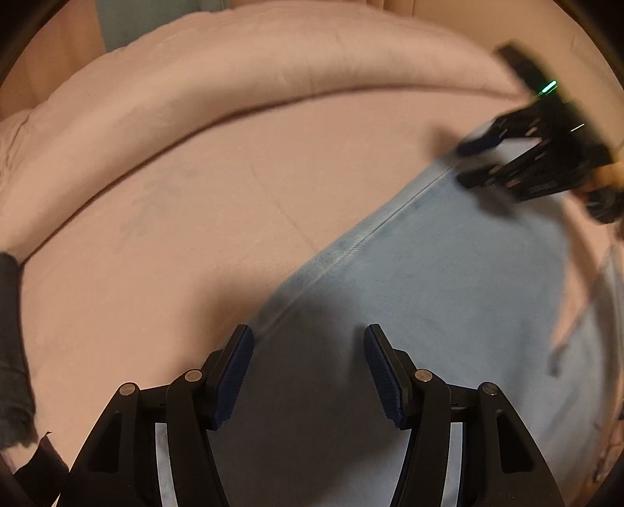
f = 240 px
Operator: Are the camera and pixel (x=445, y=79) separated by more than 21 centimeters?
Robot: yep
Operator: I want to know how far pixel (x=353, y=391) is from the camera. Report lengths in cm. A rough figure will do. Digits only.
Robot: 13
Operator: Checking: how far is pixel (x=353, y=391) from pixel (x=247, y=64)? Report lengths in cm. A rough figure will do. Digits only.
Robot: 32
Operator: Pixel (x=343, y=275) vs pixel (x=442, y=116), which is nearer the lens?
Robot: pixel (x=343, y=275)
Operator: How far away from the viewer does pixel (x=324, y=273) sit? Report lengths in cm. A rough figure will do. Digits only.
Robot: 16
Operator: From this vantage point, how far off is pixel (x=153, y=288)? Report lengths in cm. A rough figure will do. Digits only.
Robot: 16
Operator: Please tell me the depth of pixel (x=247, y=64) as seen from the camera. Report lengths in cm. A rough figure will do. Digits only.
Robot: 19
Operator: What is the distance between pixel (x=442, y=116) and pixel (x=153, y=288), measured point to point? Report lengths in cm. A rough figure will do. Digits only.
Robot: 42
